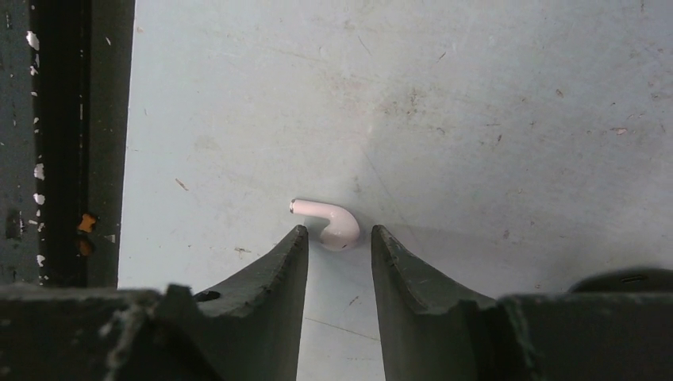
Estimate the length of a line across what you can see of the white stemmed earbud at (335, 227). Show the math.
Actual span ≈ 2.9 cm
Edge pixels: (309, 200), (353, 246)
Apparent span = sqrt((353 - 309)^2 + (246 - 200)^2) = 64 px
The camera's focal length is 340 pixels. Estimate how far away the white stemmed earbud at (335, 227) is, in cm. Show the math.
Distance = focal length * actual span / apparent span = 340 * 2.9 / 64 = 15.4 cm
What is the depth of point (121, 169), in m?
0.156
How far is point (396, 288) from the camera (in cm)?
8.4
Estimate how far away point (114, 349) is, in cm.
3.2
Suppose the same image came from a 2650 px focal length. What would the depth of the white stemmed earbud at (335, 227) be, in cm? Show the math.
Distance = focal length * actual span / apparent span = 2650 * 2.9 / 64 = 120.1 cm
